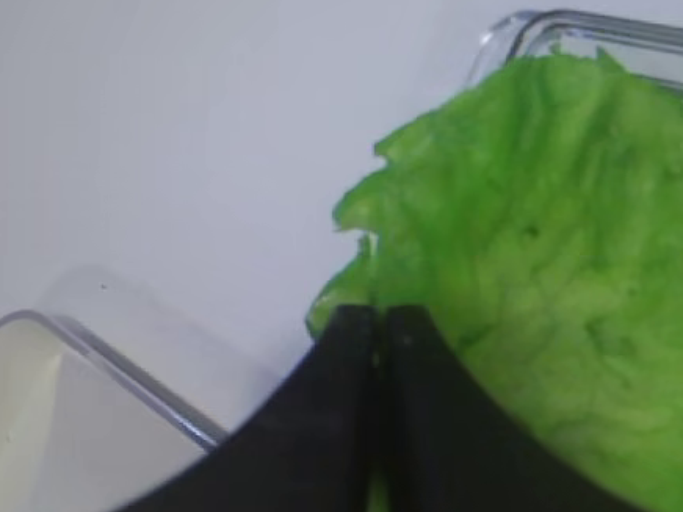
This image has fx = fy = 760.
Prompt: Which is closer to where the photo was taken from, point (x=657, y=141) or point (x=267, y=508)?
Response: point (x=267, y=508)

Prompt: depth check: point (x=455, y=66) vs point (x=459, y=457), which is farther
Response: point (x=455, y=66)

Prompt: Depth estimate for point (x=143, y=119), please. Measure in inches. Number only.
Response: 13.1

